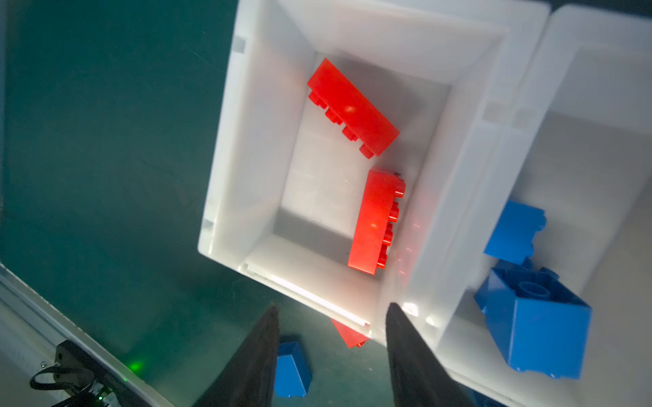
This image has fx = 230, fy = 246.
range to the surface at (135, 197) - 25 cm.
the surface at (201, 148) camera depth - 22 cm.
camera range to the surface at (419, 149) - 16 cm.
